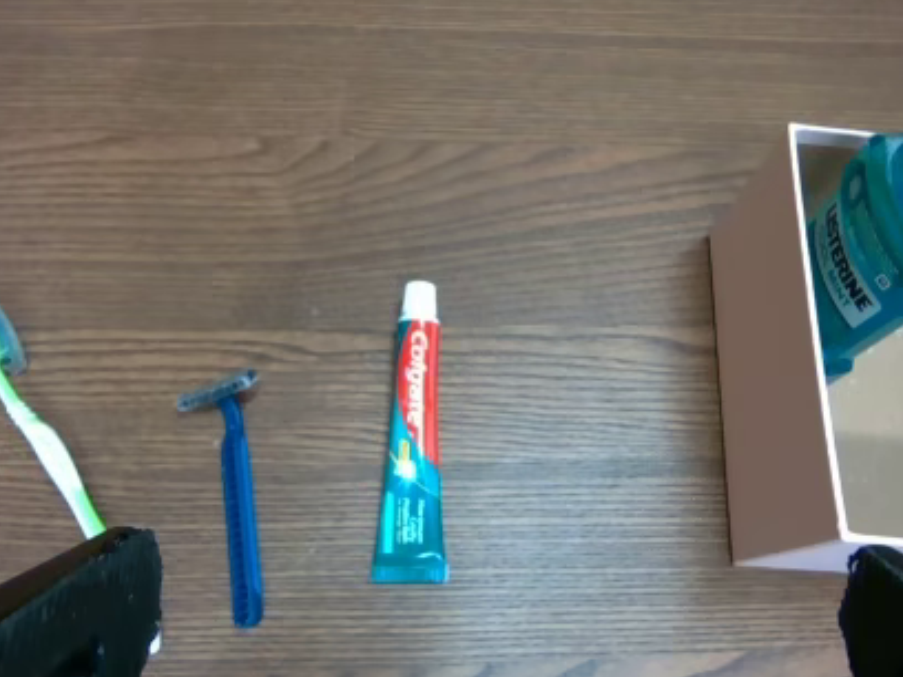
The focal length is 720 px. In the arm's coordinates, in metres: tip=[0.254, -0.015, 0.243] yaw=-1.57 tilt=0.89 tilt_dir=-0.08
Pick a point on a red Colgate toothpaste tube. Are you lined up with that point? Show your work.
Red Colgate toothpaste tube: at (410, 558)
Where the gripper would land if it went straight down: (435, 621)
Error right in the picture ≈ -0.013 m
Error up in the picture ≈ 0.026 m
Picture right, in the arm's axes = (cos(yaw), sin(yaw)) = (cos(-1.57), sin(-1.57)) = (0.001, -1.000)
Picture up, in the arm's axes = (-sin(yaw), cos(yaw)) = (1.000, 0.001)
Move = error right × picture right + error up × picture up = -0.013 × (0.001, -1.000) + 0.026 × (1.000, 0.001) = (0.026, 0.013) m
New position = tip + move = (0.254, -0.015) + (0.026, 0.013) = (0.280, -0.002) m
Length of the move = √(0.026² + 0.013²) = 0.029 m
Lined up (within 0.02 m)? 0.029 ≥ 0.02, so no
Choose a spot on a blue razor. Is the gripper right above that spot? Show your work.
Blue razor: at (218, 394)
Where the gripper would land if it went straight down: (435, 621)
Error right in the picture ≈ -0.111 m
Error up in the picture ≈ 0.099 m
Picture right, in the arm's axes = (cos(yaw), sin(yaw)) = (cos(-1.57), sin(-1.57)) = (0.001, -1.000)
Picture up, in the arm's axes = (-sin(yaw), cos(yaw)) = (1.000, 0.001)
Move = error right × picture right + error up × picture up = -0.111 × (0.001, -1.000) + 0.099 × (1.000, 0.001) = (0.099, 0.111) m
New position = tip + move = (0.254, -0.015) + (0.099, 0.111) = (0.353, 0.096) m
Length of the move = √(0.099² + 0.111²) = 0.149 m
Lined up (within 0.02 m)? 0.149 ≥ 0.02, so no
